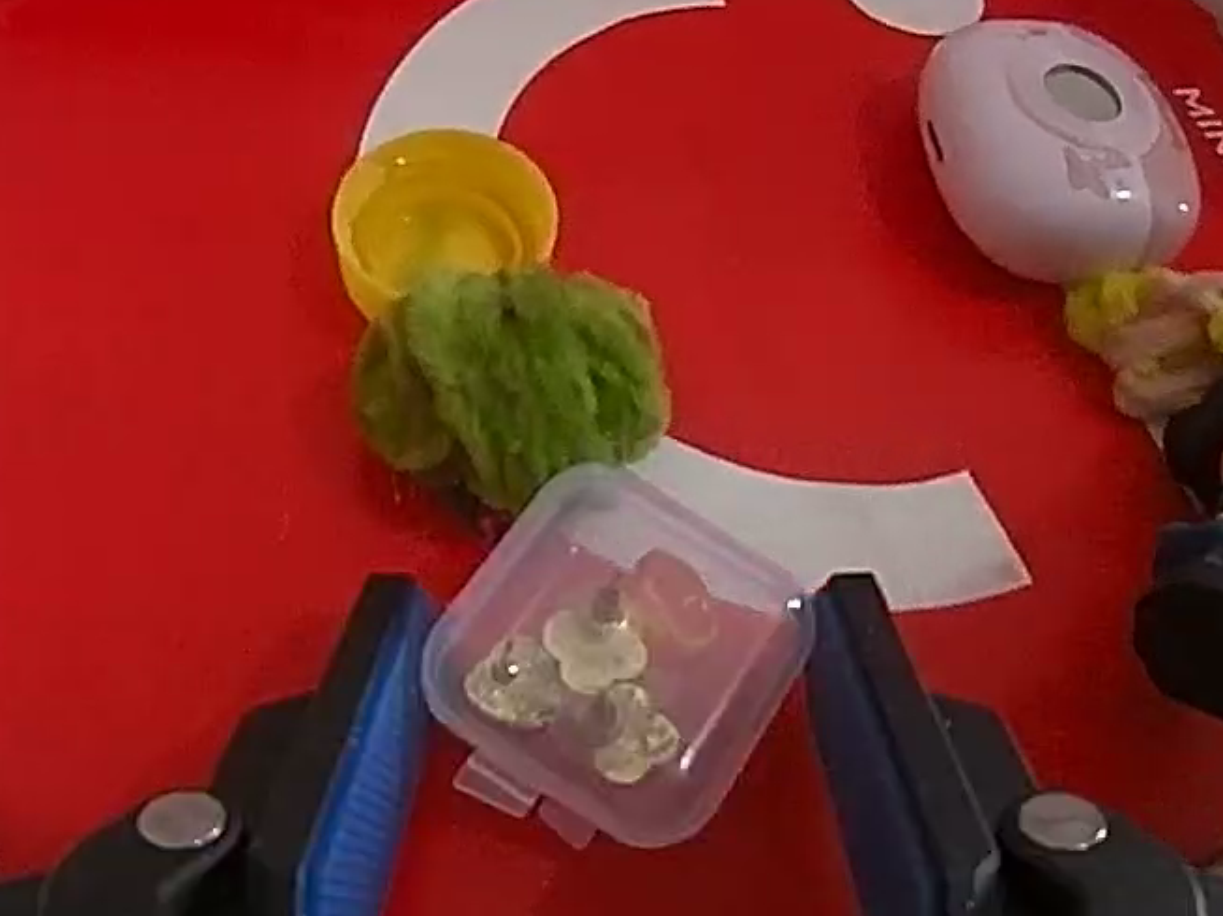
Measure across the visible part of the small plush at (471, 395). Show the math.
Real span: about 3.7 cm
Opposite edges: (352, 401), (664, 386)
Span in pixels = sqrt((664 - 352)^2 + (401 - 386)^2) = 312 px
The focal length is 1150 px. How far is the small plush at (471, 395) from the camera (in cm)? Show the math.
Distance = focal length * real span / span in pixels = 1150 * 3.7 / 312 = 13.6 cm
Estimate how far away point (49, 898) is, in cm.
6.5
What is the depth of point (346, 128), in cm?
17.5
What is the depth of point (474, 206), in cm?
15.5
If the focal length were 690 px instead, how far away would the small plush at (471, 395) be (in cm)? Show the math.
Distance = focal length * real span / span in pixels = 690 * 3.7 / 312 = 8.2 cm
